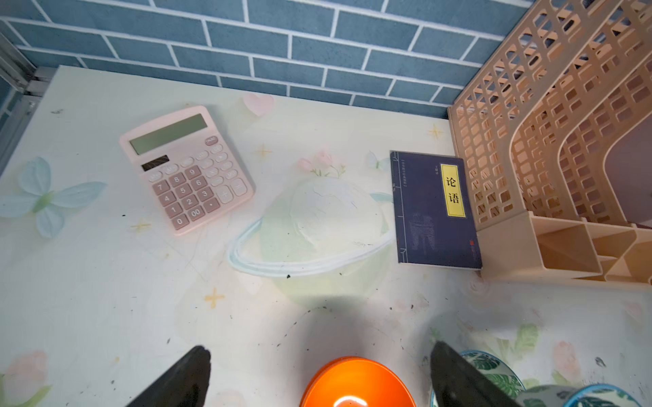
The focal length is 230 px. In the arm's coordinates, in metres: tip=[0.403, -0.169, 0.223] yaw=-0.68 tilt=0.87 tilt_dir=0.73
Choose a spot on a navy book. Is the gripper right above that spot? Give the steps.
Navy book: at (433, 215)
Going straight down, the gripper lands at: (288, 326)
Error right in the picture ~ 0.225 m
Error up in the picture ~ 0.150 m
Picture right, in the arm's axes = (cos(yaw), sin(yaw)) = (cos(-0.68), sin(-0.68)) = (0.778, -0.629)
Picture up, in the arm's axes = (-sin(yaw), cos(yaw)) = (0.629, 0.778)
Move = error right * picture right + error up * picture up = 0.225 * (0.778, -0.629) + 0.150 * (0.629, 0.778) = (0.269, -0.025) m
Goal = tip + move = (0.403, -0.169) + (0.269, -0.025) = (0.672, -0.194) m
Distance to move = sqrt(0.269**2 + (-0.025)**2) = 0.270 m
Lined up (within 0.02 m)? 0.270 >= 0.02, so no
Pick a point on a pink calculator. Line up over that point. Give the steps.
Pink calculator: at (188, 168)
Going straight down, the gripper lands at: (288, 326)
Error right in the picture ~ -0.143 m
Error up in the picture ~ 0.187 m
Picture right, in the arm's axes = (cos(yaw), sin(yaw)) = (cos(-0.68), sin(-0.68)) = (0.778, -0.629)
Picture up, in the arm's axes = (-sin(yaw), cos(yaw)) = (0.629, 0.778)
Move = error right * picture right + error up * picture up = -0.143 * (0.778, -0.629) + 0.187 * (0.629, 0.778) = (0.006, 0.235) m
Goal = tip + move = (0.403, -0.169) + (0.006, 0.235) = (0.409, 0.066) m
Distance to move = sqrt(0.006**2 + 0.235**2) = 0.235 m
Already lined up (within 0.02 m)? 0.235 >= 0.02, so no
